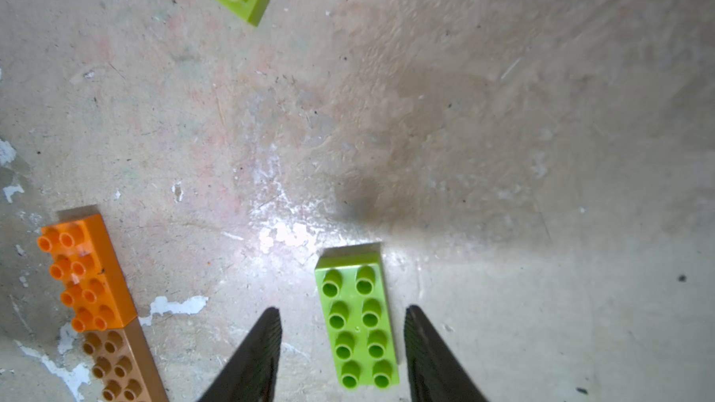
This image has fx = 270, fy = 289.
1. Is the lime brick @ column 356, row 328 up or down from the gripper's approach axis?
Down.
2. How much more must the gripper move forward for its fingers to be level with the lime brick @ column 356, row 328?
About 2.1 cm.
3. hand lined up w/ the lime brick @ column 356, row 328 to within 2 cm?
No.
